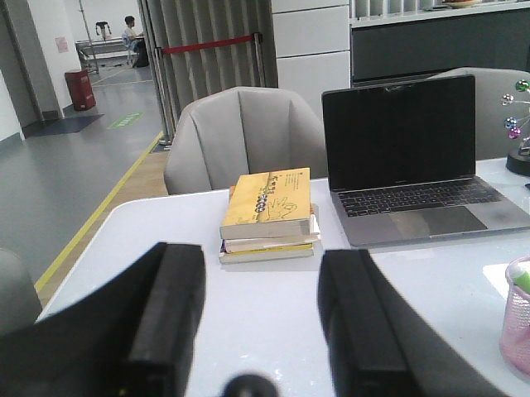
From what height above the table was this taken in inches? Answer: about 14.8 inches
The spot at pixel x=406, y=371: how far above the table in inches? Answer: about 12.5 inches
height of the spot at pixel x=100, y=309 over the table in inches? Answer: about 12.8 inches
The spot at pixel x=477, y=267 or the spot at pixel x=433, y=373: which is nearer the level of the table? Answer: the spot at pixel x=477, y=267
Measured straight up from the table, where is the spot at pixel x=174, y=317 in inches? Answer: about 12.5 inches
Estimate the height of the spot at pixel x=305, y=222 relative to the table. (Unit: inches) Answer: about 2.4 inches
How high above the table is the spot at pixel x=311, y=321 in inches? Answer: about 0.0 inches
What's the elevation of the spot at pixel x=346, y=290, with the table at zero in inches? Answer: about 12.4 inches
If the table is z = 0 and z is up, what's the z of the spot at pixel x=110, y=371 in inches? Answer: about 12.6 inches
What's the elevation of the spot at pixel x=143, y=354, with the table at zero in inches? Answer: about 12.6 inches
